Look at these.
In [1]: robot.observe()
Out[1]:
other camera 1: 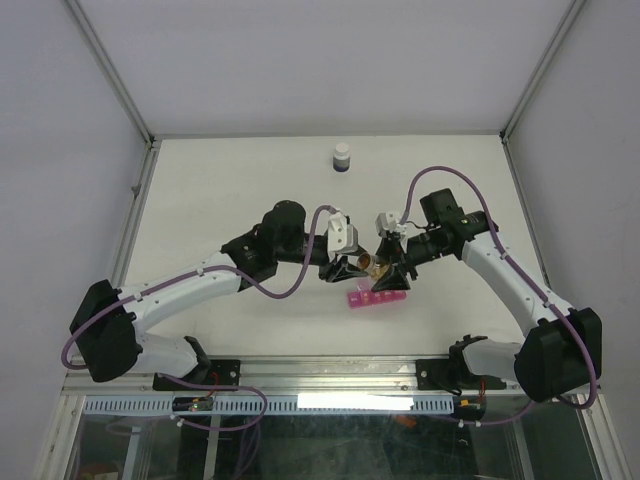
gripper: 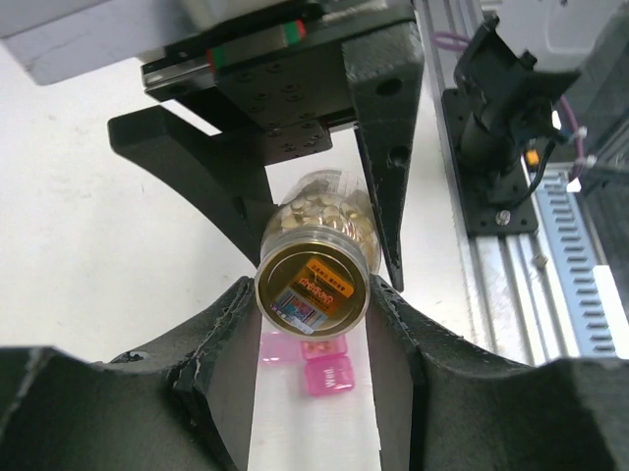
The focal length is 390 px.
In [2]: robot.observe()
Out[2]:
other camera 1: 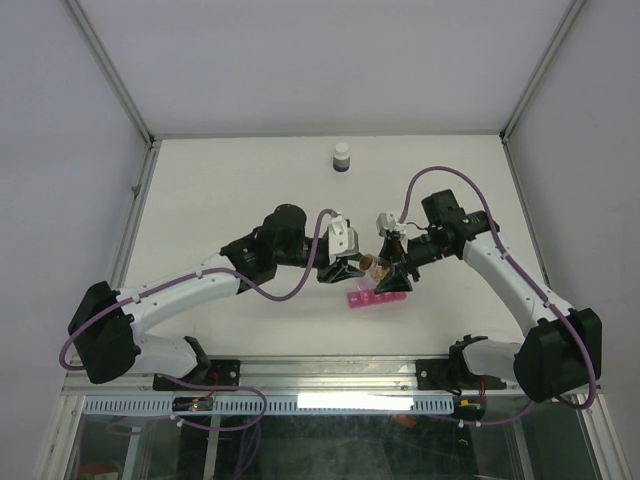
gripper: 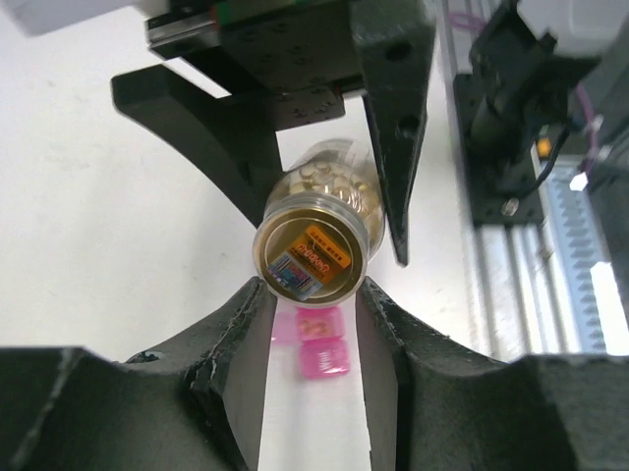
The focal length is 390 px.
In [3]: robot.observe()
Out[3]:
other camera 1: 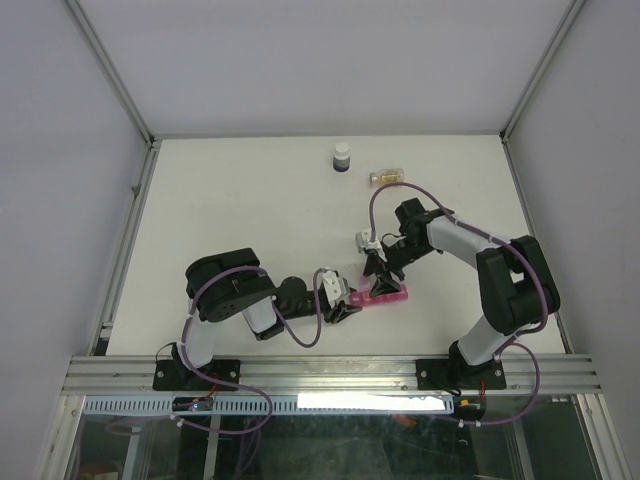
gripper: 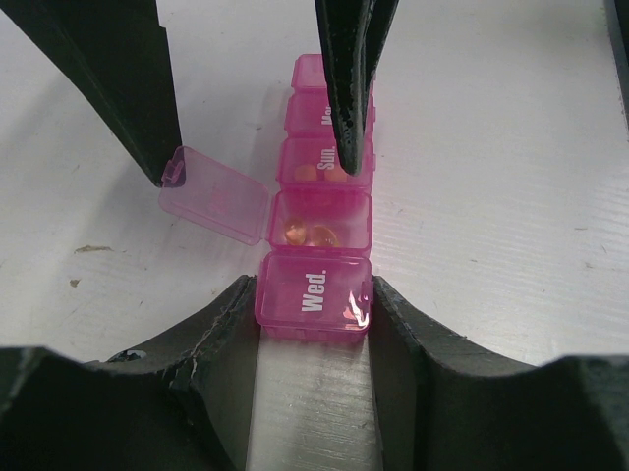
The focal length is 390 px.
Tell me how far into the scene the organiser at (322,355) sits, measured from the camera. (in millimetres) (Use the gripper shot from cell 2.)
317 mm
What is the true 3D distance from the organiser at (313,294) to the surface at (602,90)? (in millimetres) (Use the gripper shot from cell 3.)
203 mm
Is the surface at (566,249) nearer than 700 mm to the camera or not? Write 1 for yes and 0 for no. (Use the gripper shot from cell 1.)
1
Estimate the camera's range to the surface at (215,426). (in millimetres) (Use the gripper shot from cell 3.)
82 mm
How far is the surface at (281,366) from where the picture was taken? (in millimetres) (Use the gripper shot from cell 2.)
337 mm
